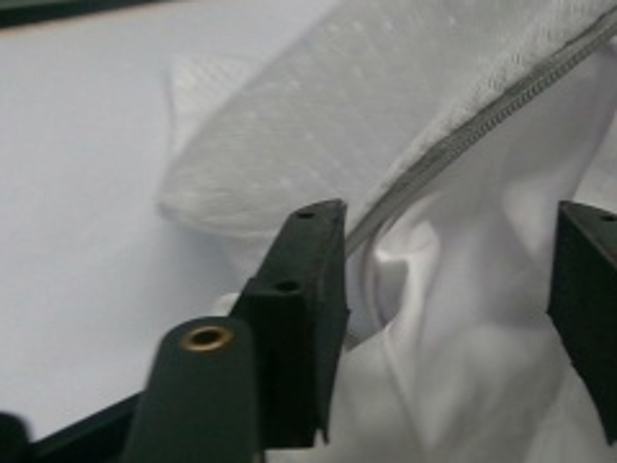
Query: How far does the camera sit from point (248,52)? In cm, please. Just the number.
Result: 33.7
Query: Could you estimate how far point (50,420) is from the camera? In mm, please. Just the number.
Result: 167
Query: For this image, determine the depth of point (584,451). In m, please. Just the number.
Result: 0.131
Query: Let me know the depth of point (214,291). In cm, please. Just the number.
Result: 20.0
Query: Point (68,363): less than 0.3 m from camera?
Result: Yes.
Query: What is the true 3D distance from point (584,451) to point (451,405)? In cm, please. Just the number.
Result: 3.6
